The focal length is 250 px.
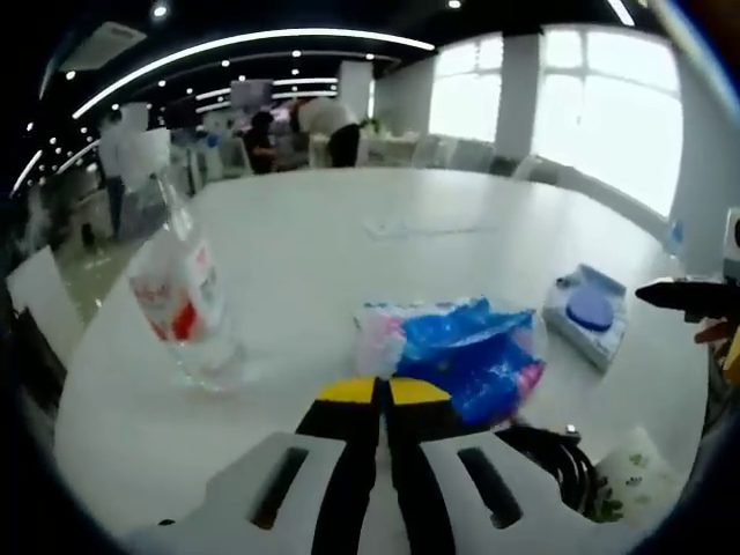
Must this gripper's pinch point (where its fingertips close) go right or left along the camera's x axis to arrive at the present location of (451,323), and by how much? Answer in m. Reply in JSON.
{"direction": "right", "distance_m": 0.049}

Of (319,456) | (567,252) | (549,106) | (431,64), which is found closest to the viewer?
(319,456)

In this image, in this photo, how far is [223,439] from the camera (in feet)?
0.366

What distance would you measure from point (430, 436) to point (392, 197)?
557 millimetres

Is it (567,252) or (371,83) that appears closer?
(567,252)

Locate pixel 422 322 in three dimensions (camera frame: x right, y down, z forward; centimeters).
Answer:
(2.6, 3.1, 14.9)

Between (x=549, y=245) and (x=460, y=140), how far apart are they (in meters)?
2.053

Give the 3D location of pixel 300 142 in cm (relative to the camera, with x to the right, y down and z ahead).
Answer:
(-89.9, -143.6, 237.8)

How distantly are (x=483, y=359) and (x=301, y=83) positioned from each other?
21.215 feet

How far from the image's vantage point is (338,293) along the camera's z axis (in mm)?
257

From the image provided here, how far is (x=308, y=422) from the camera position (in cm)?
7.0

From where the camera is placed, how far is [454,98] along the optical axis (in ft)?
10.392

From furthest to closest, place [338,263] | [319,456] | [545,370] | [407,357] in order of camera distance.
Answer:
1. [338,263]
2. [545,370]
3. [407,357]
4. [319,456]

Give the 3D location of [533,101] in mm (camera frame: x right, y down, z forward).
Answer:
(1739, -1934, 1880)

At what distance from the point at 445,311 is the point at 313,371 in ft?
0.358

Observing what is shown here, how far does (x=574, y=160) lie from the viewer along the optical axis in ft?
5.662

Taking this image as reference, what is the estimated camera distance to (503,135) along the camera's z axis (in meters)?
2.496

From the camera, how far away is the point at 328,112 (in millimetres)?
1857

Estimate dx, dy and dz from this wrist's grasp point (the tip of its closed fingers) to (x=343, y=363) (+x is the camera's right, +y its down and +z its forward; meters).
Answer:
(-0.026, 0.022, 0.058)

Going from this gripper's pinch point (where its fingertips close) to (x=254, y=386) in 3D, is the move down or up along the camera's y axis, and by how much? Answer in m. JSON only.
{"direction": "down", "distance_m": 0.037}

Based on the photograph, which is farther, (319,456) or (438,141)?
(438,141)

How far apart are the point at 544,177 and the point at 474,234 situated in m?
2.537

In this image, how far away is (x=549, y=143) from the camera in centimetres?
194.5

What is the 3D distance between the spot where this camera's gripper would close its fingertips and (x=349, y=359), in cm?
7.0

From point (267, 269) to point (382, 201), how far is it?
1.066 ft

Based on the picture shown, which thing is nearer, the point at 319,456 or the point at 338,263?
the point at 319,456

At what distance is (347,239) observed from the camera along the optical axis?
36.2 centimetres
